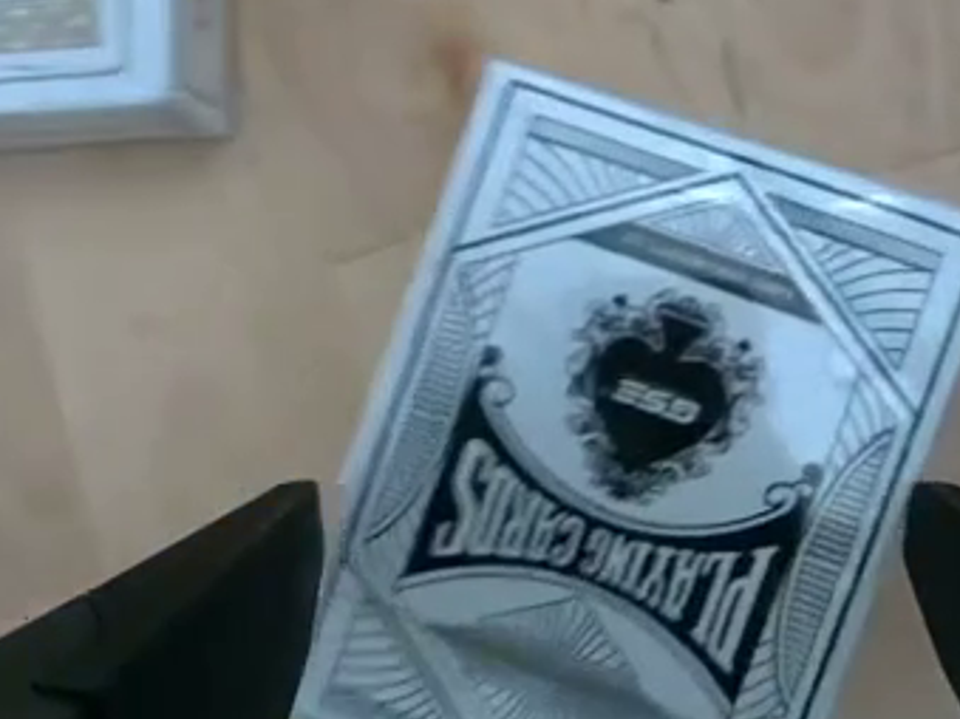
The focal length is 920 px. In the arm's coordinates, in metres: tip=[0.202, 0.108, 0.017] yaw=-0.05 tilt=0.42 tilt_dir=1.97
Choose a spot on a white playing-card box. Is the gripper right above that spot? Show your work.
White playing-card box: at (641, 457)
Spot straight below the gripper: (624, 511)
Gap right in the picture ≈ 0.002 m
Gap up in the picture ≈ 0.006 m
Picture right, in the arm's axes = (cos(yaw), sin(yaw)) = (cos(-0.05), sin(-0.05)) = (0.999, -0.050)
Picture up, in the arm's axes = (-sin(yaw), cos(yaw)) = (0.050, 0.999)
Move = gap right × picture right + gap up × picture up = 0.002 × (0.999, -0.050) + 0.006 × (0.050, 0.999) = (0.002, 0.006) m
Target = tip + move = (0.202, 0.108) + (0.002, 0.006) = (0.204, 0.114) m
Length of the move = √(0.002² + 0.006²) = 0.006 m
Lined up (within 0.02 m)? 0.006 < 0.02, so yes
